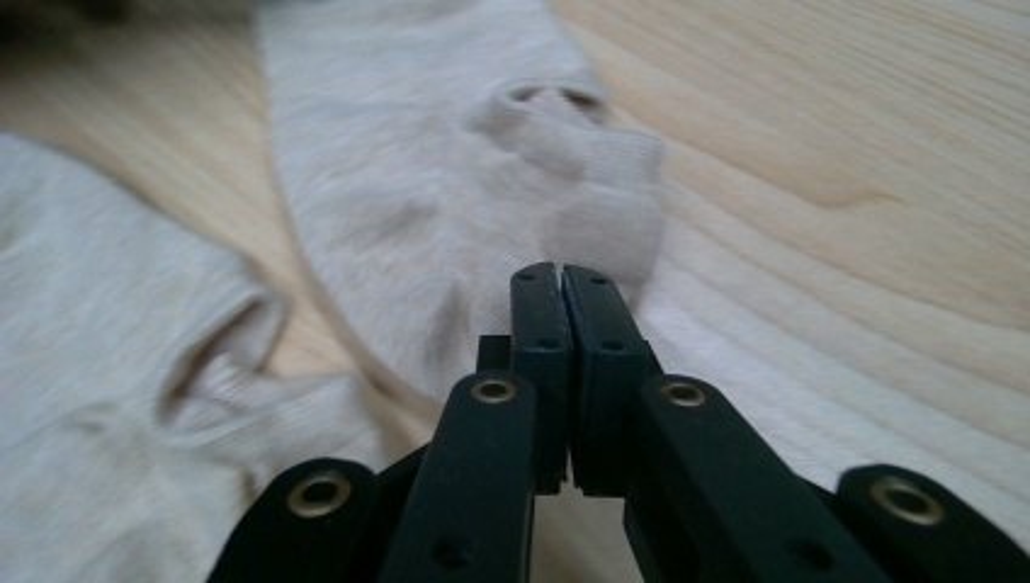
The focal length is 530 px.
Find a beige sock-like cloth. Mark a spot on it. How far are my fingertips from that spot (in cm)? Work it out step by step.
Where the fingertips would meet: pixel (556, 322), depth ~ 11.2 cm
Beige sock-like cloth: pixel (460, 176), depth ~ 11.7 cm
Forward = object depth - fingertip depth = 11.7 - 11.2 = 0.5 cm
Right of the fingertips ~ -2.1 cm
Down from the fingertips ~ -3.2 cm
Total distance = sqrt(forward**2 + right**2 + down**2) = sqrt(0.5**2 + (-2.1)**2 + (-3.2)**2) = 3.9 cm
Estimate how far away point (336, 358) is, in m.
0.113
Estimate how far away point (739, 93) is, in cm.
13.9
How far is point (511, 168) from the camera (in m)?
0.116
